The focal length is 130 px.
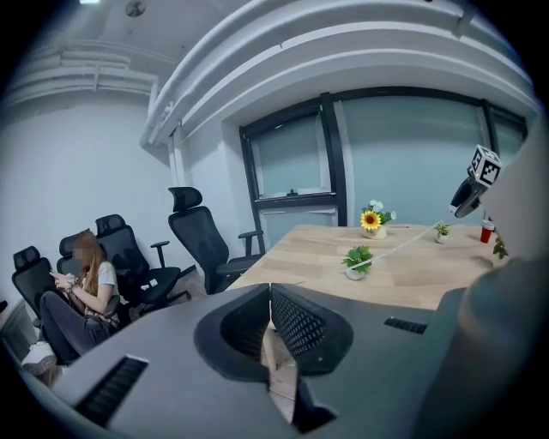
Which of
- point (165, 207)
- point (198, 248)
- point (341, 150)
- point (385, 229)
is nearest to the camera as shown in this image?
point (385, 229)

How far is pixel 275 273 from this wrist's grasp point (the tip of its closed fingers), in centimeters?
37.0

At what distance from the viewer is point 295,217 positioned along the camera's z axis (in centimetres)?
130.3

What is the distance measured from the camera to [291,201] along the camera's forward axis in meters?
1.226

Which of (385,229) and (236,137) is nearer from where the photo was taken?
(385,229)

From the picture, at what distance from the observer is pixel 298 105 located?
90.1cm

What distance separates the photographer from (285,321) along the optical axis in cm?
7.9

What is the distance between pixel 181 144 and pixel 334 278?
1848 mm

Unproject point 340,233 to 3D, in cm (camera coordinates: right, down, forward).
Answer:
(39.0, 7.6, 67.7)

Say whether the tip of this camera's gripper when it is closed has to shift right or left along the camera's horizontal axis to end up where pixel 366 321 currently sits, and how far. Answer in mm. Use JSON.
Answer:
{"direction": "right", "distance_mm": 35}

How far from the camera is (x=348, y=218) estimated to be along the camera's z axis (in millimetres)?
1048

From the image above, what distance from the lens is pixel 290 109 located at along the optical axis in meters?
0.943

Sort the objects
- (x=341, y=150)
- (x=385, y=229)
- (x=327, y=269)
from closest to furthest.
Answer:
(x=327, y=269) < (x=385, y=229) < (x=341, y=150)

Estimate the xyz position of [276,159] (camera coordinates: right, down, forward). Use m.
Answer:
(0.046, -0.623, 1.235)

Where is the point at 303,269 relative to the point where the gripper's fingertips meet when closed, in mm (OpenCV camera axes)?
(106, 128, 339)

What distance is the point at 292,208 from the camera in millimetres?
1294

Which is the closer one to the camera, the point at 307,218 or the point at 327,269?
the point at 327,269

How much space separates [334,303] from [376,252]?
547 mm

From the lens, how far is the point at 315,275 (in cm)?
40.5

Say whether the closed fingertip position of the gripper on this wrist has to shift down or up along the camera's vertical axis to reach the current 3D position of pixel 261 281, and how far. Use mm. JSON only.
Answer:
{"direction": "down", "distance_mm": 160}

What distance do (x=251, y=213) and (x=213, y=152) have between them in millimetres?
764

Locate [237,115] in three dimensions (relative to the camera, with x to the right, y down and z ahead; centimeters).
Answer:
(-31.7, -96.0, 96.4)

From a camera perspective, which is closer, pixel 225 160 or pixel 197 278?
pixel 225 160

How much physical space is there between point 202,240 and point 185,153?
126.9 centimetres

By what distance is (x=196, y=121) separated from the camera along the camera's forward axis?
3.755ft

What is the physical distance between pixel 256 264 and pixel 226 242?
1.019 metres

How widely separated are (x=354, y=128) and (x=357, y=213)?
2.376 feet
